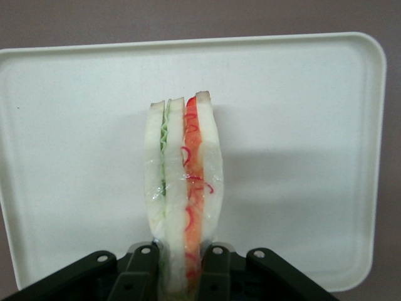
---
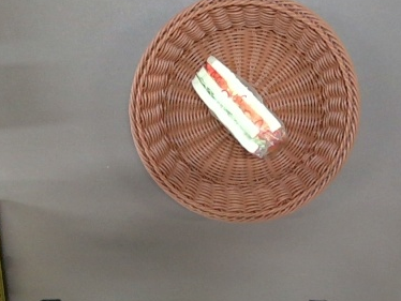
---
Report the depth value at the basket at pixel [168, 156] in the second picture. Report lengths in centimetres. 58.1 cm
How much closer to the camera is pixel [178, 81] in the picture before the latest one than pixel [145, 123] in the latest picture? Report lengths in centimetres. 31.9 cm
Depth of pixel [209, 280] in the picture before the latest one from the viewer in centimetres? 9.0 cm
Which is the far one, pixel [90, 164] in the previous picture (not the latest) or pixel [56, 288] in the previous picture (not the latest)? pixel [90, 164] in the previous picture (not the latest)
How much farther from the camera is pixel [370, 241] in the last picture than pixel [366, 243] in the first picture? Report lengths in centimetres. 34.6 cm
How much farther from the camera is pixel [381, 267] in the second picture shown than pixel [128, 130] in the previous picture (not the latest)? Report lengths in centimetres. 37.6 cm
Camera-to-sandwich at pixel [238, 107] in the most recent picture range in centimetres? 48.7 cm
